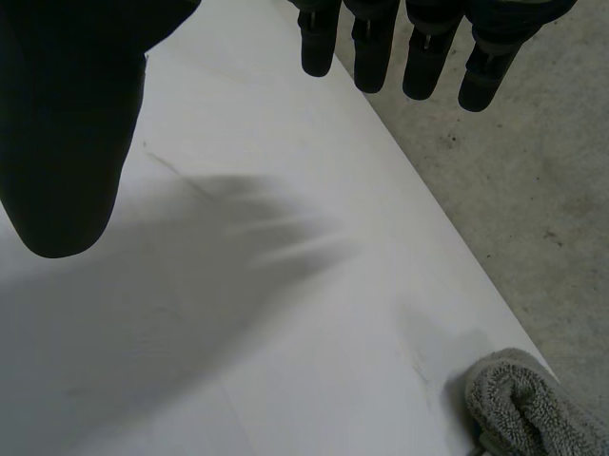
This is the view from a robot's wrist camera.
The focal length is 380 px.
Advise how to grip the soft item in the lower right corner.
Pinch its thick folded part gently

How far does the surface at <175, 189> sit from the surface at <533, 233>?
55 cm

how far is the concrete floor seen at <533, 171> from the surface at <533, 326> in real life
24 cm

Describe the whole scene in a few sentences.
Dark gripper fingers reach in from the top of the view, above a smooth white surface marked by a few faint lines and a soft shadow. A grey terry cloth lies at the lower right, near the surface's edge. Beyond that edge is a speckled grey floor.

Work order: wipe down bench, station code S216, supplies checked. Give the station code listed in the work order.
The station code is S216.

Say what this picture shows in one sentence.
A dark robotic hand hovers over a white surface, with a rolled or folded grey towel near the edge.

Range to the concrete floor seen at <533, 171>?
55 cm

